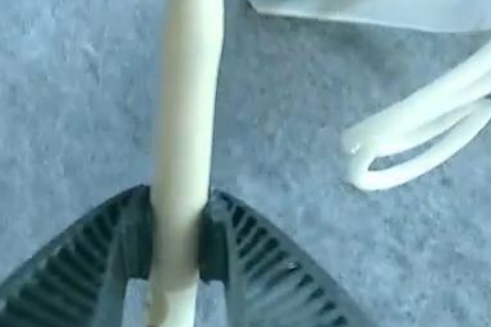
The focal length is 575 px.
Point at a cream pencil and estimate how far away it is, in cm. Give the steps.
Location: (186, 82)
Opposite edges: (156, 165), (210, 170)
Size in pixels = sqrt((210 - 156)^2 + (170 - 165)^2) = 54 px
Real size ≈ 1.1 cm
Depth = focal length * real size / size in pixels = 575 * 1.1 / 54 = 11.7 cm
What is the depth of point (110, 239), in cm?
10.8
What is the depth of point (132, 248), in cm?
11.2
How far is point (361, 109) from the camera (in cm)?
29.6
